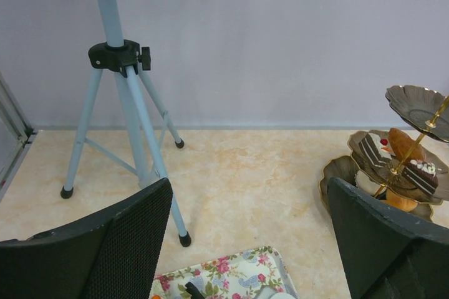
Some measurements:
Measured at the fingertips, my distance to the tripod is 265 millimetres.
Measured left/right from the fingertips, the floral tray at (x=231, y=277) sits 31 millimetres left.
The gap from the gripper tips to the cake slice at (x=418, y=172) is around 432 millimetres.
